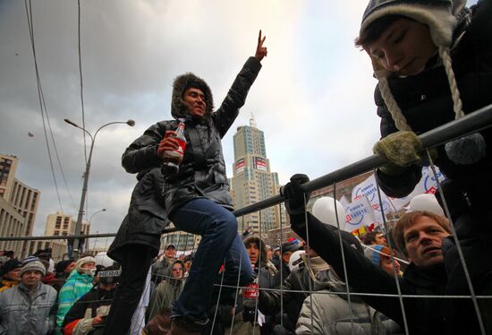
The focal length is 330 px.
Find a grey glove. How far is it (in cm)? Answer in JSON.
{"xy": [400, 149], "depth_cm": 88.6}
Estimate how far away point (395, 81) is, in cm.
109.3
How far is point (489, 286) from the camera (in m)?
0.875
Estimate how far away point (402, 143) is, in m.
0.885
